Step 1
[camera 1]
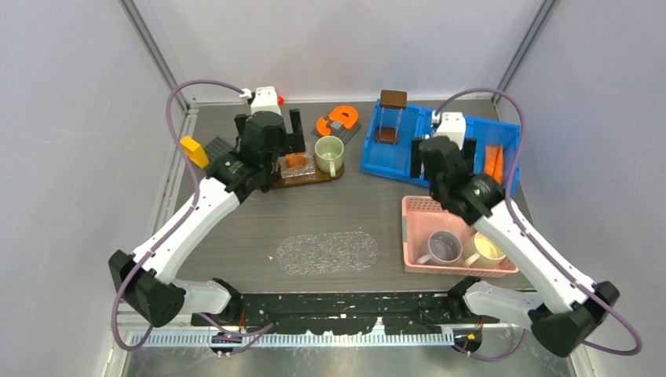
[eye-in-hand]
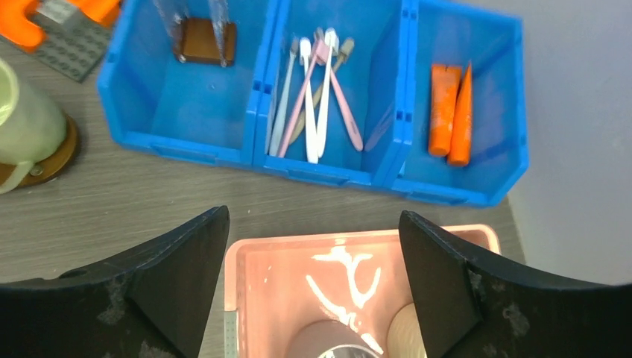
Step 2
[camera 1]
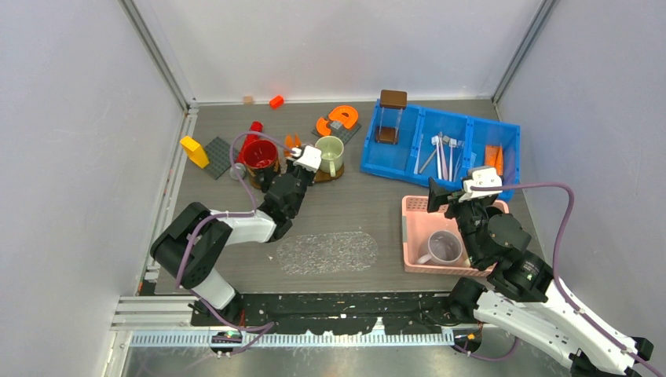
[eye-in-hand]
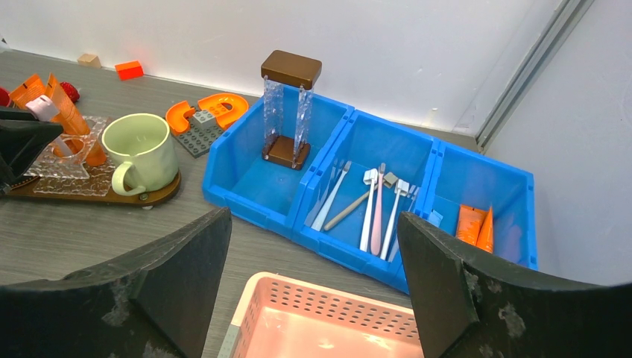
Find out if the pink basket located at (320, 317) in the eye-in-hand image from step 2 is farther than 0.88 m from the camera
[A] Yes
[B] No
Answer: [B] No
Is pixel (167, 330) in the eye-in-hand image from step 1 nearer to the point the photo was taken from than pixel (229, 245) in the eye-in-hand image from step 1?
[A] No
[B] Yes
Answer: [B] Yes
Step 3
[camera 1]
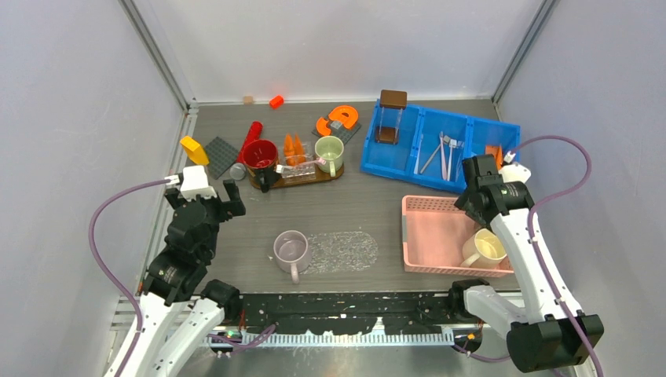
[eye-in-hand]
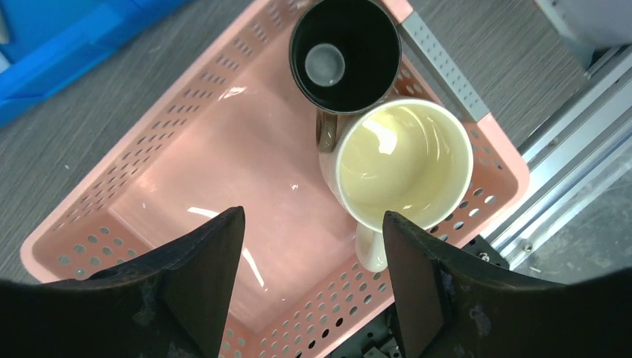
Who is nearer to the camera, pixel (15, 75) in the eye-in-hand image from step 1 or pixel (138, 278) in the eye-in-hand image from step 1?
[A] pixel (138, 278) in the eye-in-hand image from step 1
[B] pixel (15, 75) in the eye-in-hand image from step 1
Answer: [A] pixel (138, 278) in the eye-in-hand image from step 1
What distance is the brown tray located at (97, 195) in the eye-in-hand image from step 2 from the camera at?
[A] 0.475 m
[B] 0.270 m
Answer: [A] 0.475 m
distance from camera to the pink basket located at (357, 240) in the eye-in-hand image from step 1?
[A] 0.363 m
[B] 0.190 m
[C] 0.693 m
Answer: [A] 0.363 m
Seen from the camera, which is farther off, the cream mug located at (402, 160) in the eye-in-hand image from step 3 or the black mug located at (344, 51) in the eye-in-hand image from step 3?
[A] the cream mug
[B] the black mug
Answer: [A] the cream mug
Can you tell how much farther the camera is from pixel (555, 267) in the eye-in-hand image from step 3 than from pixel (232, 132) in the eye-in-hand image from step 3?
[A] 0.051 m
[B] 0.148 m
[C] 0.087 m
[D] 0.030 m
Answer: [A] 0.051 m
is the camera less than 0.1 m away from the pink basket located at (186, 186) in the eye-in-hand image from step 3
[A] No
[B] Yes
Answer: [A] No
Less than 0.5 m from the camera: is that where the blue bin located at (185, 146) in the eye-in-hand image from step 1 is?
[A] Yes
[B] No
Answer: [A] Yes
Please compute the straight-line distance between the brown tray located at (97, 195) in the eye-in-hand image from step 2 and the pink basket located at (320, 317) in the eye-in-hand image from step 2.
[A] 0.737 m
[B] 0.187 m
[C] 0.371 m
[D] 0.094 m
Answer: [C] 0.371 m
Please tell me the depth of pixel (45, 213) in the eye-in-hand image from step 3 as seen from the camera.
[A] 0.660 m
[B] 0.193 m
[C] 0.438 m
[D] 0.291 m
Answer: [D] 0.291 m
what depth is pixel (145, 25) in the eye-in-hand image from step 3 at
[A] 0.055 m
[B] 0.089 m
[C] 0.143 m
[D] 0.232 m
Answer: [D] 0.232 m
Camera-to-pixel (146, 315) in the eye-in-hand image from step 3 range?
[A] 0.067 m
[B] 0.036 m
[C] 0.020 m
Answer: [A] 0.067 m
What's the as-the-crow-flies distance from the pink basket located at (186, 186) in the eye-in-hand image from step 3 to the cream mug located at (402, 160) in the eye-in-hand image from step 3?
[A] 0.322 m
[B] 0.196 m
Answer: [B] 0.196 m
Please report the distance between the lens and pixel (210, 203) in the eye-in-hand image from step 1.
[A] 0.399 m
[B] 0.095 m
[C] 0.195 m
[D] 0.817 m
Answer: [A] 0.399 m
